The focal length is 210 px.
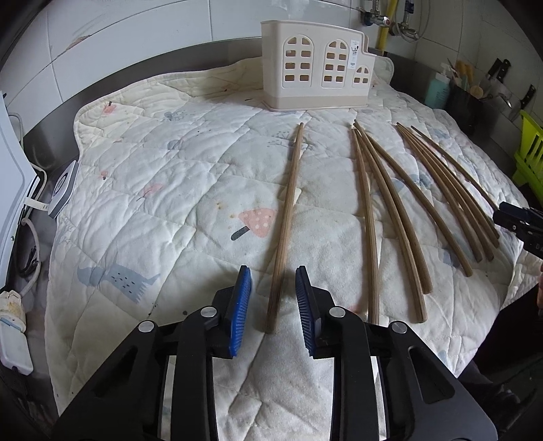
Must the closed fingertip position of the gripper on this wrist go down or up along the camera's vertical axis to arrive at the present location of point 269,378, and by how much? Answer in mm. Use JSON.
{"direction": "down", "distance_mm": 51}

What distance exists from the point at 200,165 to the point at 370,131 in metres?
0.227

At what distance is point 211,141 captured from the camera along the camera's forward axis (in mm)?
228

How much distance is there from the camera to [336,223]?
0.508 feet

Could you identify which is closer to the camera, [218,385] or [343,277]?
[218,385]

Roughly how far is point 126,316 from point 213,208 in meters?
0.108

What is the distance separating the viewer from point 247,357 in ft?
0.318

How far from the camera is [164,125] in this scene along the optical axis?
0.887ft

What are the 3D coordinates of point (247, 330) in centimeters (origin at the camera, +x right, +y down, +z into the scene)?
(-1.5, 6.3, 10.7)

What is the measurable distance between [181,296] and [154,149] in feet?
0.651

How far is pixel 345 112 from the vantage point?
0.290m

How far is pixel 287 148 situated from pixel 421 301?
191 mm

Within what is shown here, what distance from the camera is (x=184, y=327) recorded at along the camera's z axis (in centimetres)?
6.6

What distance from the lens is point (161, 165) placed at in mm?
204

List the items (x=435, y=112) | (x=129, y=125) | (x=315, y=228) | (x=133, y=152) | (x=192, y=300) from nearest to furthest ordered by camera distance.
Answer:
(x=192, y=300)
(x=315, y=228)
(x=133, y=152)
(x=129, y=125)
(x=435, y=112)

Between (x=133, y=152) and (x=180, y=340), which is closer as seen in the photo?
(x=180, y=340)

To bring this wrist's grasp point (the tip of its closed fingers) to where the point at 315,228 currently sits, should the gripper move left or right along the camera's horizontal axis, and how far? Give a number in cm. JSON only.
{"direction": "right", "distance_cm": 3.2}

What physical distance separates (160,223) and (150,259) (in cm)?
3.3

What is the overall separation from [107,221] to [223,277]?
13.5 cm

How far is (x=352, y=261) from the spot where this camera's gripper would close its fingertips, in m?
0.055

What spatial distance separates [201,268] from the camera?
13.1cm

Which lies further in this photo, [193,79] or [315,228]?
[193,79]

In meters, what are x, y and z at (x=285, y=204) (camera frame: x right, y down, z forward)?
(0.010, -0.012, 0.164)

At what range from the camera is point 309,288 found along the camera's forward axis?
0.093m

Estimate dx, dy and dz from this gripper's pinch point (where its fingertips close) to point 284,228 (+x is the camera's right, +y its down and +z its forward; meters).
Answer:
(0.008, -0.028, 0.018)

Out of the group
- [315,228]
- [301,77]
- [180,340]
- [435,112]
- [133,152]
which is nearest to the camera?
[180,340]

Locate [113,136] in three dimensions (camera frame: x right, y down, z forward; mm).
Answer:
(-283, -147, 269)
